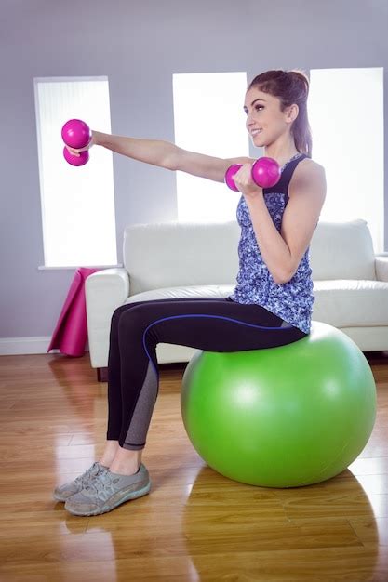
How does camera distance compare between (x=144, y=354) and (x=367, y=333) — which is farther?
(x=367, y=333)

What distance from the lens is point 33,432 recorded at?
226 centimetres

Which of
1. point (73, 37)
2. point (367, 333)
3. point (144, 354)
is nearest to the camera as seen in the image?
point (144, 354)

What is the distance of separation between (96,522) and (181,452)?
548 mm

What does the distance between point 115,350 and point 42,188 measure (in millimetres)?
2508

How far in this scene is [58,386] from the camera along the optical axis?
2.99 meters

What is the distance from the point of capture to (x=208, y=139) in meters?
3.88

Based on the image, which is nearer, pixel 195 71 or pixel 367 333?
pixel 367 333

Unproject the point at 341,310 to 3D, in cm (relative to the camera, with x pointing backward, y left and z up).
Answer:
(-302, -79, -10)

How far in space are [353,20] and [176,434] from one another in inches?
121

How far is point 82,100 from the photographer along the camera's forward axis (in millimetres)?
3814

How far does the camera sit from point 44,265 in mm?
3861

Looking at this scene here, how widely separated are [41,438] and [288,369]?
1.13m

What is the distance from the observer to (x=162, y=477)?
1784 millimetres

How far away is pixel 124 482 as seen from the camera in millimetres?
1587

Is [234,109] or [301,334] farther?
[234,109]

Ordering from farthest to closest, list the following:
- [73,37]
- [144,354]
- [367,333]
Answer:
[73,37] > [367,333] > [144,354]

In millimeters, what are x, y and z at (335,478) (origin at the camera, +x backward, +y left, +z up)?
(-1726, -434, -575)

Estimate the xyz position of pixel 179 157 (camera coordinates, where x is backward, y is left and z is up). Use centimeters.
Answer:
(-175, 5, 41)

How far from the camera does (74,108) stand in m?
3.82

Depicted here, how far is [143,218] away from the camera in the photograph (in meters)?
3.87

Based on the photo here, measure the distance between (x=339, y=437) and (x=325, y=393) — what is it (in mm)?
132

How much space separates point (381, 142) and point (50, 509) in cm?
333
